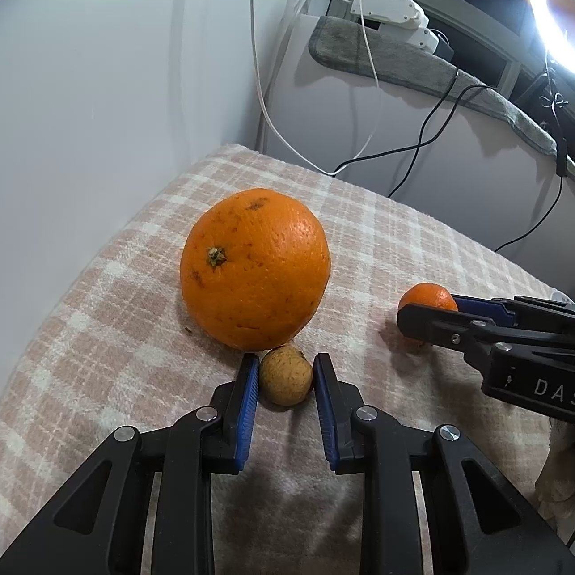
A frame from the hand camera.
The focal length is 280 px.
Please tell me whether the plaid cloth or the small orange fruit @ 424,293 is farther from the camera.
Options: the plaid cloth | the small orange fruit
the small orange fruit

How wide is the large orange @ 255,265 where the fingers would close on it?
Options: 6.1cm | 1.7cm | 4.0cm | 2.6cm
6.1cm

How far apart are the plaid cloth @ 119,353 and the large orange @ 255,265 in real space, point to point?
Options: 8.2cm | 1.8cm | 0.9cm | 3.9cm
8.2cm

